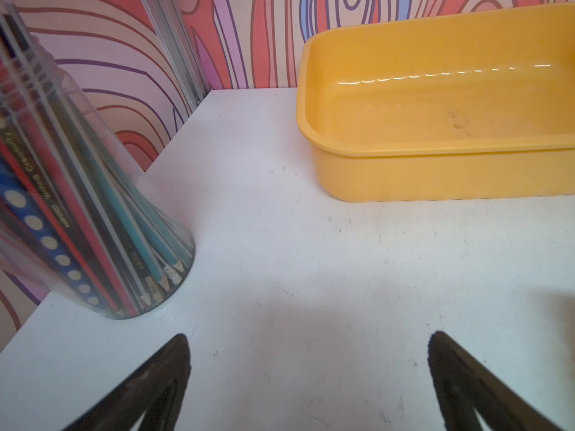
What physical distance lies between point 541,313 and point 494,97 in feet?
0.834

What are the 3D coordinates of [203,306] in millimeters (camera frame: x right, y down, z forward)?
(-62, 63, 185)

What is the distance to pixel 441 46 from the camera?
29.4 cm

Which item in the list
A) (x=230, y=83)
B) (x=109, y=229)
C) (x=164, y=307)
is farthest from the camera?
(x=230, y=83)

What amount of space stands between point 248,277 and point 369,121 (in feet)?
0.738

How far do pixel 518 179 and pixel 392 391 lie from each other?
167 millimetres

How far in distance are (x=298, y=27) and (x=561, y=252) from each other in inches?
15.81

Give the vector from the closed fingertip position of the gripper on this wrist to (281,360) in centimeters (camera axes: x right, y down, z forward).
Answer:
(-1.1, 3.7, 5.9)

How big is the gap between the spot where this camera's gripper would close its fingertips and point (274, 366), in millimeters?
71

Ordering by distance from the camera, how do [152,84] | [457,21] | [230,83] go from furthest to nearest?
[230,83], [152,84], [457,21]

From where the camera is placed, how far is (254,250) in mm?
208

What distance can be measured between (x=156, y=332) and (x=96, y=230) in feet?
0.267

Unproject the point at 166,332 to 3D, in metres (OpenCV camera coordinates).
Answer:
(-0.084, 0.077, 0.178)

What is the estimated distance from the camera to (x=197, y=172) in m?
0.285

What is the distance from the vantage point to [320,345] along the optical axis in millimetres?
155

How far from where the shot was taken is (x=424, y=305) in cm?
15.7

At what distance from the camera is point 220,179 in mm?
271

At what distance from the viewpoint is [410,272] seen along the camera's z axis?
17.3 centimetres

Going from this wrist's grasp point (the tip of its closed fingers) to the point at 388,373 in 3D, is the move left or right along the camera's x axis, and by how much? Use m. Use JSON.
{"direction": "right", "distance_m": 0.052}

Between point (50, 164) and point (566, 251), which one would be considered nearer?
point (50, 164)

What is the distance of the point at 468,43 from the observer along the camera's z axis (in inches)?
11.31

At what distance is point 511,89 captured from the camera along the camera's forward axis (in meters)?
0.276

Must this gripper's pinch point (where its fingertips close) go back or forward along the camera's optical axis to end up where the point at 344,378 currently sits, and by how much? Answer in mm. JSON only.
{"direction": "forward", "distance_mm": 46}

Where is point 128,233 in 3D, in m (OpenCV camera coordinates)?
(-0.096, 0.010, 0.155)

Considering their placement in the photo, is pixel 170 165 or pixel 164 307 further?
pixel 170 165

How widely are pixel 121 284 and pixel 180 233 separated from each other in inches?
2.08

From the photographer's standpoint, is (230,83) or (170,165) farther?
(230,83)
